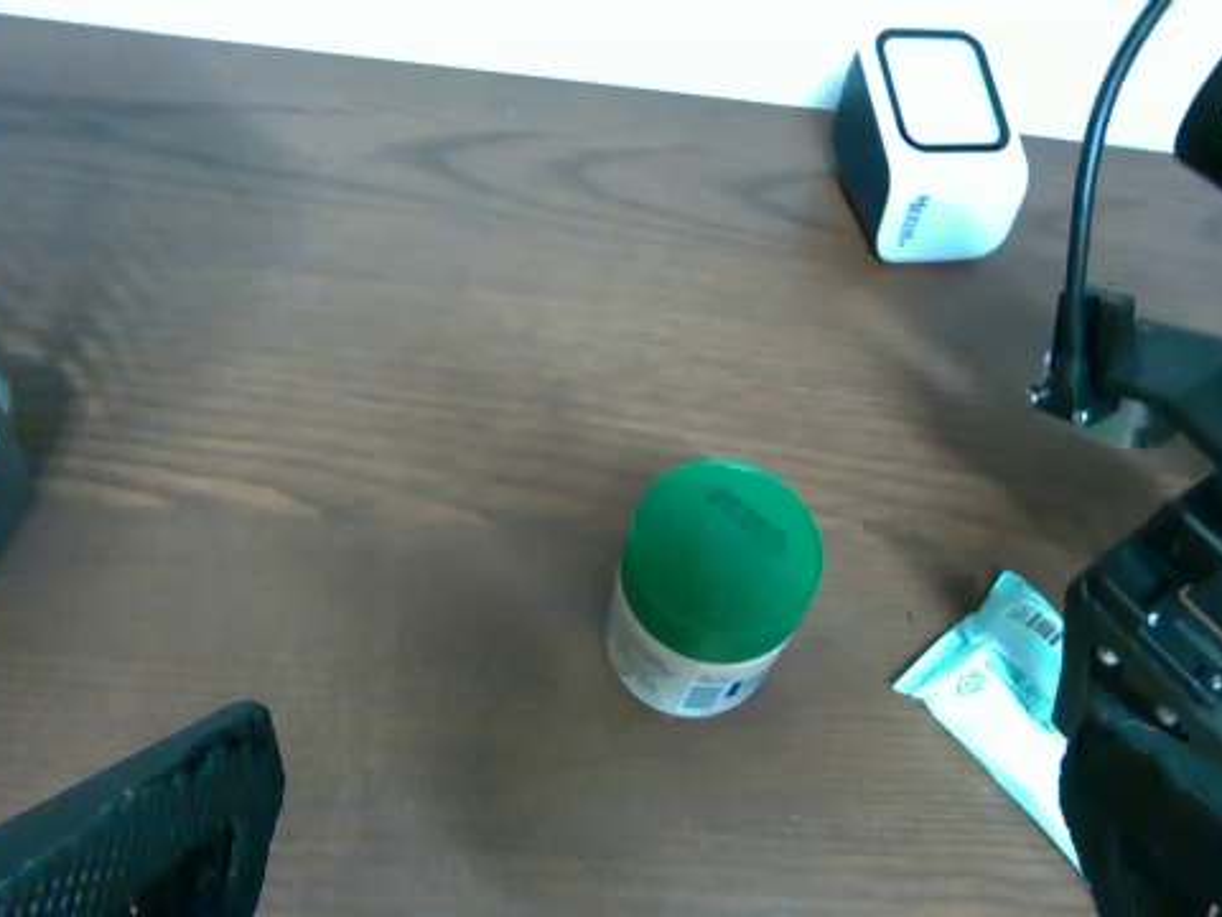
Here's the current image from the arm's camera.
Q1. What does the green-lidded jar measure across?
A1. Roughly 6.0 cm.

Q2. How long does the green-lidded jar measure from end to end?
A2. It measures roughly 10.0 cm.

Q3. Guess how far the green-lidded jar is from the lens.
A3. Somewhere near 26.6 cm.

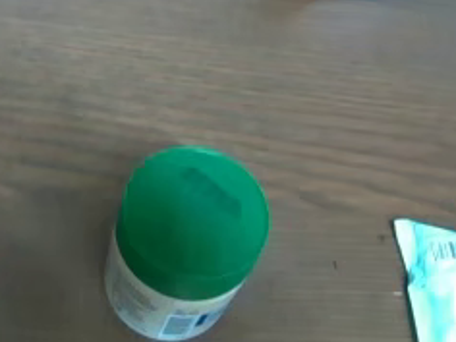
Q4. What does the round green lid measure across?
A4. Roughly 6.3 cm.

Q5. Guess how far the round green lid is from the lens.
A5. Somewhere near 27.0 cm.

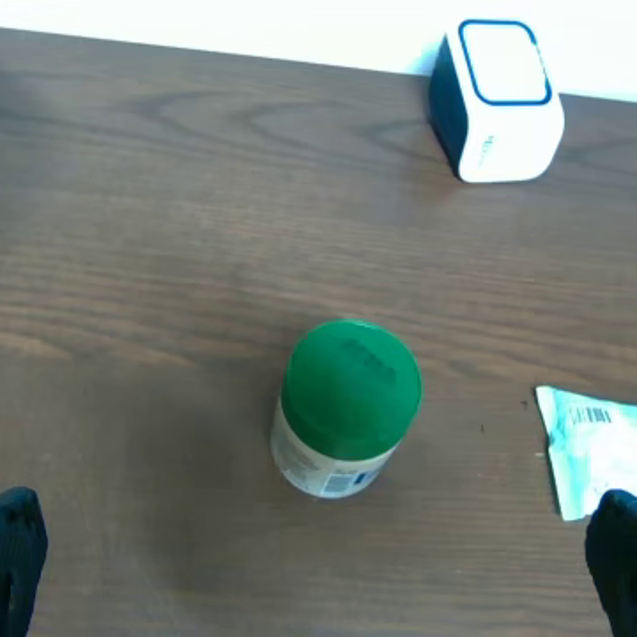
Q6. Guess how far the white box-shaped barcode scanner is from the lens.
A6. Somewhere near 45.9 cm.

